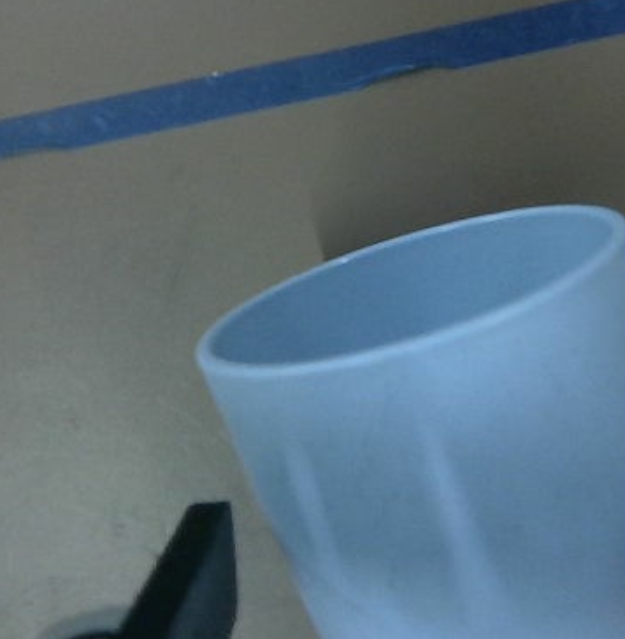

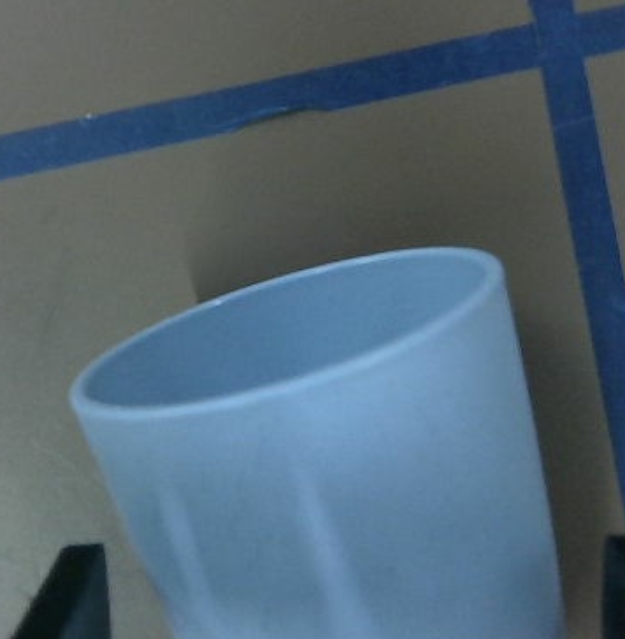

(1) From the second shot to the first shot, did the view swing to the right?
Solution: No
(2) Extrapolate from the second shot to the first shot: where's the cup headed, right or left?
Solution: Right
